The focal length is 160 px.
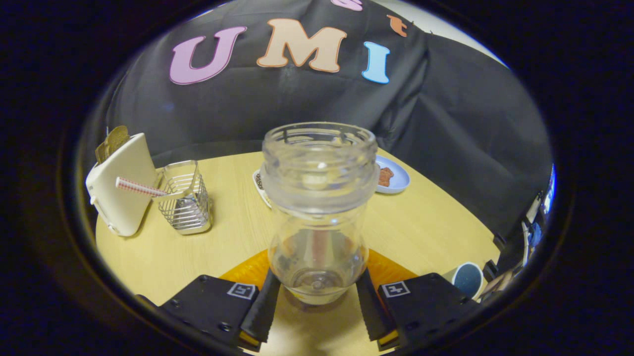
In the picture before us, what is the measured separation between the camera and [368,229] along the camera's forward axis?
278 mm

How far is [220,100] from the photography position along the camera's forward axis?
394 millimetres

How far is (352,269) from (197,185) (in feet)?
0.821

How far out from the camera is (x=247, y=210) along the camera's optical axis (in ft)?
0.893

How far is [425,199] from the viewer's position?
390 mm

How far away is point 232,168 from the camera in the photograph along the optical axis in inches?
14.54

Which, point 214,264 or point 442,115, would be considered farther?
point 442,115

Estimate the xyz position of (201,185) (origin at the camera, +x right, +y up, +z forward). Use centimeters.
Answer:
(-19.6, -0.3, 21.4)

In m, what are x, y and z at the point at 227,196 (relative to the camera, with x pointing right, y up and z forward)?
(-0.190, -0.027, 0.289)

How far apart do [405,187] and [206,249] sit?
0.452m

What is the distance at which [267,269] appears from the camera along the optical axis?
9.9cm

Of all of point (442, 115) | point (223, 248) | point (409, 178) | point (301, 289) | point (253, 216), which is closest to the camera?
point (301, 289)

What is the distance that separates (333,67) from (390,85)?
1.177ft

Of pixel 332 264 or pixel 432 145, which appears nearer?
pixel 332 264

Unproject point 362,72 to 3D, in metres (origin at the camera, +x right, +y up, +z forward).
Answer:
(0.187, 0.582, 0.546)

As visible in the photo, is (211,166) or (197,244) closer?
(197,244)

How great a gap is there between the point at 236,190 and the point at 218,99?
387 millimetres

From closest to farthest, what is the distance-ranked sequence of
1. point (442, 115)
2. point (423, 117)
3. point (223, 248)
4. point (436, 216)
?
point (223, 248) → point (436, 216) → point (442, 115) → point (423, 117)

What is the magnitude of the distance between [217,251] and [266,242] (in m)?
0.081

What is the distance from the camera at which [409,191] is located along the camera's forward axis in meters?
0.418

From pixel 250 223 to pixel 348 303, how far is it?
0.207m

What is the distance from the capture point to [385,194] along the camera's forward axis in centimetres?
39.0

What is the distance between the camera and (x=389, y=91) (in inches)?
26.23
